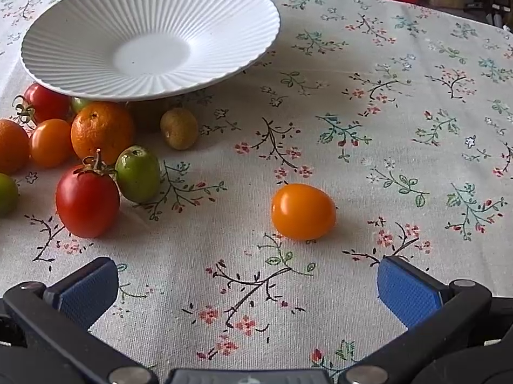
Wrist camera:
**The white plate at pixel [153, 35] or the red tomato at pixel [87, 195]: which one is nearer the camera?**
The red tomato, it seems.

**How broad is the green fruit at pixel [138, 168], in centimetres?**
I'd say 2.5 cm.

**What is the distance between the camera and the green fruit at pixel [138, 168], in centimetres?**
The green fruit at pixel [138, 168] sits about 21.8 cm away.

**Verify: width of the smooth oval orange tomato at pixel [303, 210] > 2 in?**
no

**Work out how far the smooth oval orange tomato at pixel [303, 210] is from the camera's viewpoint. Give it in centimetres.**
Maybe 21.5 cm.

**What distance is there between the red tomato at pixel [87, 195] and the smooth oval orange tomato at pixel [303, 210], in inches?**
Roughly 4.6 in.

